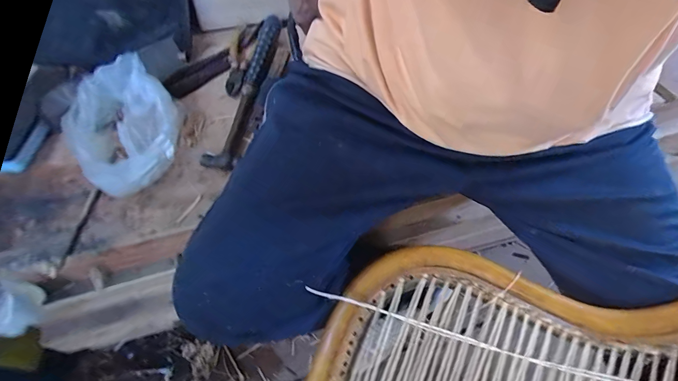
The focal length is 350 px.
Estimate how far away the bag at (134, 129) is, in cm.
43.5
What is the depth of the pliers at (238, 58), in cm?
55.2
